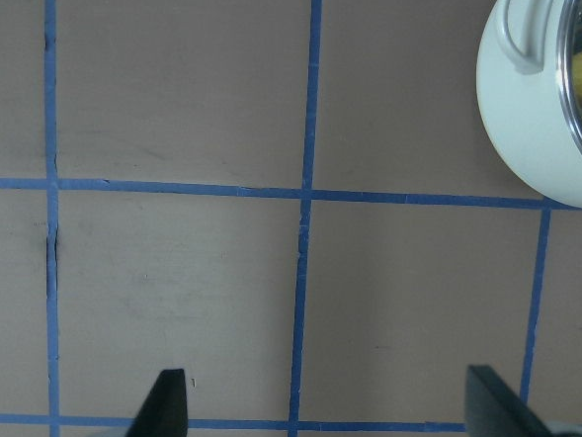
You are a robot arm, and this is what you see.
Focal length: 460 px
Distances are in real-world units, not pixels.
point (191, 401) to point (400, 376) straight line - 214 millimeters
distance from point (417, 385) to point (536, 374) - 125 millimeters
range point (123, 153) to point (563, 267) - 447 millimeters
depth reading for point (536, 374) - 477 millimeters
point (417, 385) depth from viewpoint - 472 millimeters
